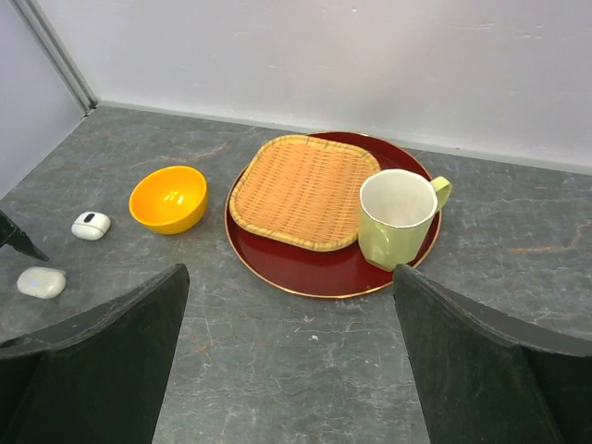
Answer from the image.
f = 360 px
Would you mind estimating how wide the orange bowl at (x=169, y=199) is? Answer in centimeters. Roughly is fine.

11 cm

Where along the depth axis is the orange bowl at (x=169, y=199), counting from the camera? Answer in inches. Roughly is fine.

21 in or so.

